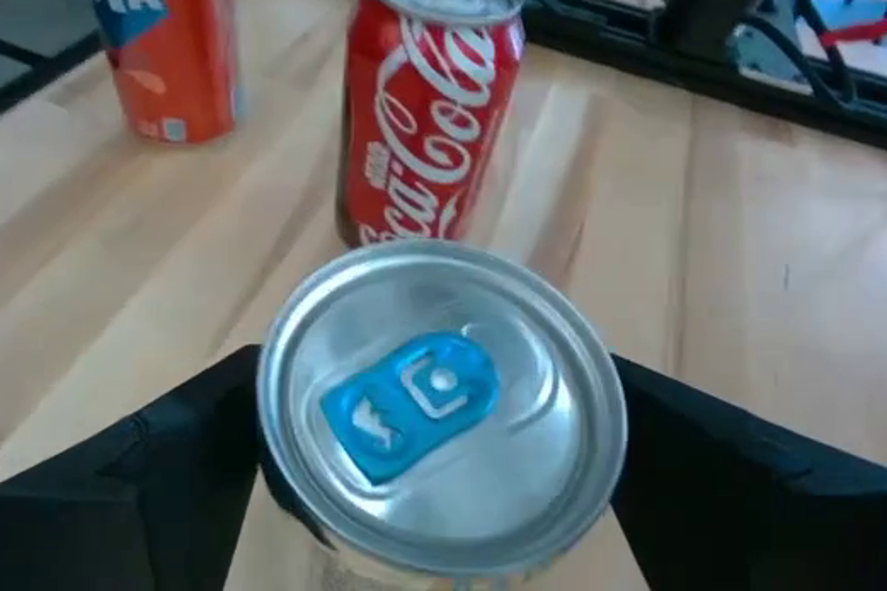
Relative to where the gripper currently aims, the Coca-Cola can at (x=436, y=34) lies 0.3 inches right and 2.6 inches up.
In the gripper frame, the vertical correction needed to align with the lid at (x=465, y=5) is 3.0 inches up.
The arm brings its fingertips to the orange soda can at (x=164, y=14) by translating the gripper 4.2 inches left, 3.1 inches up and 6.8 inches forward.
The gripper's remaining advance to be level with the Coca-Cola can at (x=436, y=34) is 3.8 inches.
